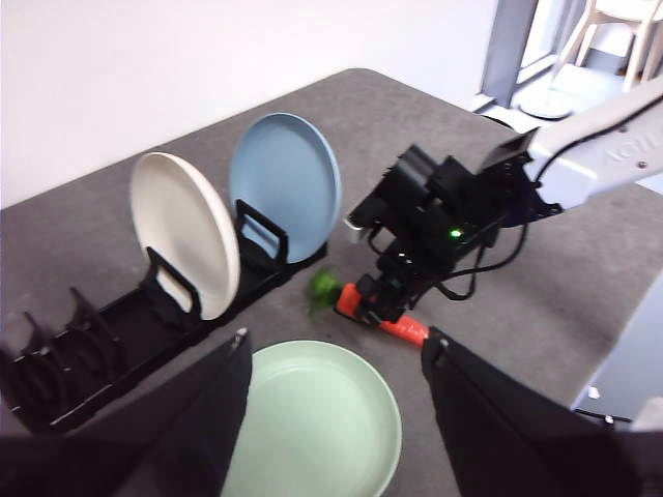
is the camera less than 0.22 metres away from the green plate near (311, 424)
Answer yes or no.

no

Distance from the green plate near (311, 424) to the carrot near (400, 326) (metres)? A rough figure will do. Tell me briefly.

It's about 0.16 metres.

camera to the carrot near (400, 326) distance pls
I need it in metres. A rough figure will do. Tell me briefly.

The camera is 0.58 metres from the carrot near (400, 326).

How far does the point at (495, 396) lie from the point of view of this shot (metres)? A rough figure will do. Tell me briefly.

Roughly 0.09 metres.

